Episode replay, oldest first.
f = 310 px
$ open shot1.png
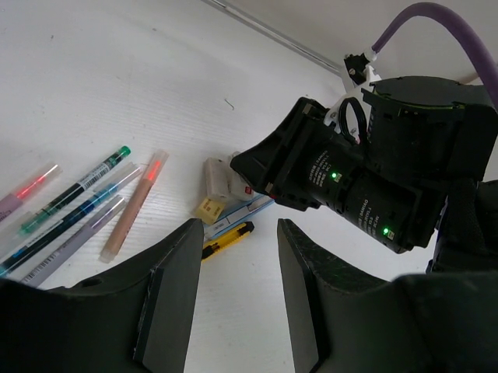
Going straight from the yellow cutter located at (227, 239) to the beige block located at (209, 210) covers 0.04 m.
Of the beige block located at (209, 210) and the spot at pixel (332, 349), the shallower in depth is the spot at pixel (332, 349).
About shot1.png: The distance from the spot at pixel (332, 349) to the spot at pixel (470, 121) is 0.17 m.
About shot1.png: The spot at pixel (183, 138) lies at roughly 0.34 m from the camera.
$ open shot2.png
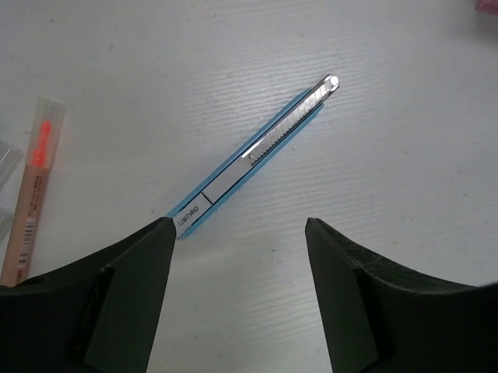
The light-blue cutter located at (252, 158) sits 0.19 m from the camera.
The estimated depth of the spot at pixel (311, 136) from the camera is 0.20 m.
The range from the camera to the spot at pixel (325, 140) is 0.20 m.
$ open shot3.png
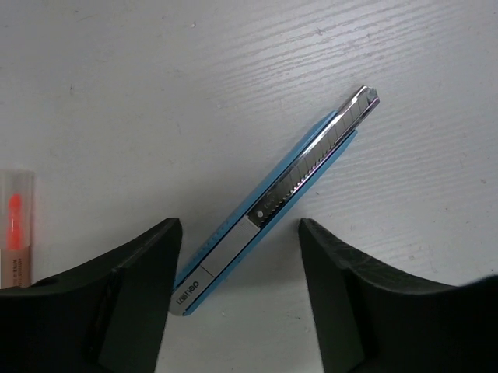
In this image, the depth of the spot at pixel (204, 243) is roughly 0.15 m.
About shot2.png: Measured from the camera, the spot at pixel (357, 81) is 0.20 m away.
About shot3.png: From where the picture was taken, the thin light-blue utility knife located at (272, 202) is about 0.14 m away.
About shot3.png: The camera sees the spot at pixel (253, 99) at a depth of 0.14 m.
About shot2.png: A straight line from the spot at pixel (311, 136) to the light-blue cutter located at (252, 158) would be 0.04 m long.
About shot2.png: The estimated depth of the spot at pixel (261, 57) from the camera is 0.19 m.
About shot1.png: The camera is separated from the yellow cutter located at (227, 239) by 0.33 m.
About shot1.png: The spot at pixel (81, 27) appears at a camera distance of 0.31 m.
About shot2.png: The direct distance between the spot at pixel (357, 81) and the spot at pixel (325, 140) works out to 0.05 m.
